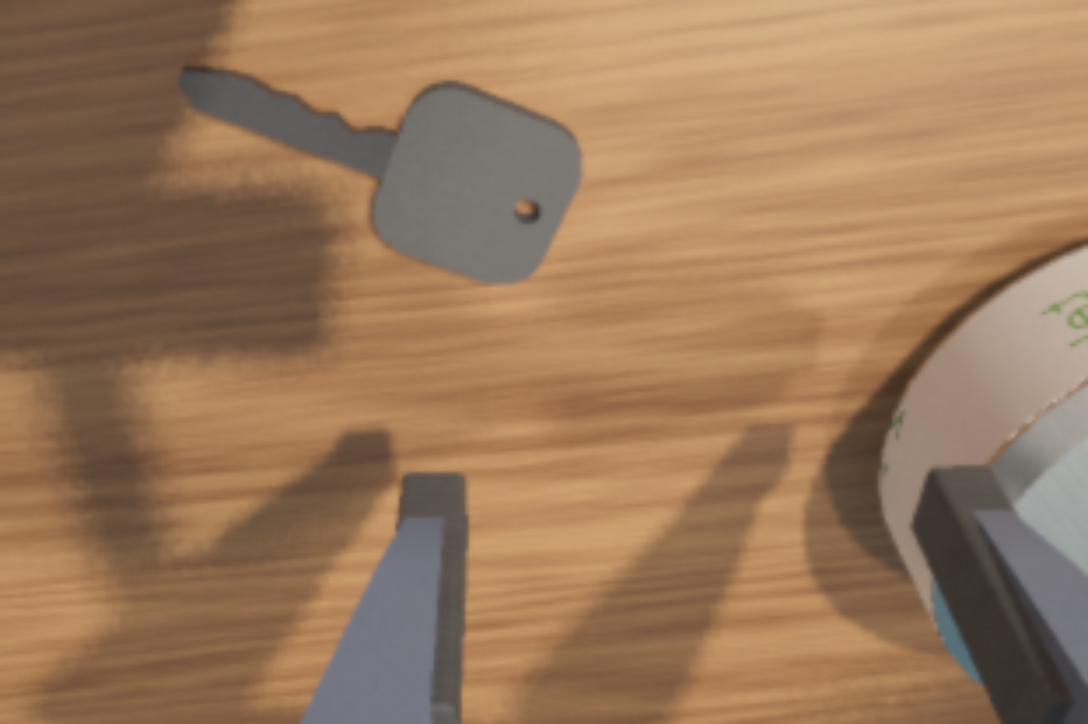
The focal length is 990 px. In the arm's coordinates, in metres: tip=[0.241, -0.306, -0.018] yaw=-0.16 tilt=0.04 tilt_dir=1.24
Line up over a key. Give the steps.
Key: at (428, 166)
Spot straight below the gripper: (654, 347)
Error right in the picture ~ -0.036 m
Error up in the picture ~ 0.035 m
Picture right, in the arm's axes = (cos(yaw), sin(yaw)) = (cos(-0.16), sin(-0.16)) = (0.987, -0.159)
Picture up, in the arm's axes = (-sin(yaw), cos(yaw)) = (0.159, 0.987)
Move = error right * picture right + error up * picture up = -0.036 * (0.987, -0.159) + 0.035 * (0.159, 0.987) = (-0.030, 0.040) m
Target = tip + move = (0.241, -0.306) + (-0.030, 0.040) = (0.211, -0.266) m
Distance to move = sqrt((-0.030)**2 + 0.040**2) = 0.050 m
Already lined up (within 0.02 m)? 0.050 >= 0.02, so no
